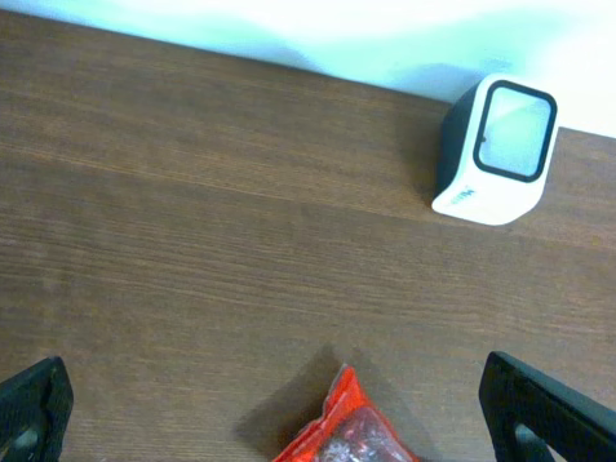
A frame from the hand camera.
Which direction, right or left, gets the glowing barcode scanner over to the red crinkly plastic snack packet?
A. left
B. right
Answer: A. left
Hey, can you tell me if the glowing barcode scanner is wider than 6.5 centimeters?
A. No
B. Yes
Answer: B. Yes
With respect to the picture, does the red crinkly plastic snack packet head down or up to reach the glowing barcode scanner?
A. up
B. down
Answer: A. up
